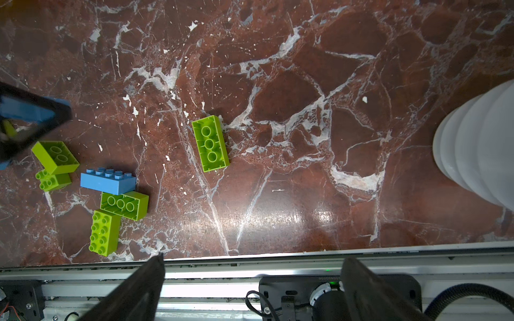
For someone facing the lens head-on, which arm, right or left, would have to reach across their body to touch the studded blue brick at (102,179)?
left
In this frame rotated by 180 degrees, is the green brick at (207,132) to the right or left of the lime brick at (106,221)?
left
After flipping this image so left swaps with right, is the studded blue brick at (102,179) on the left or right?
right
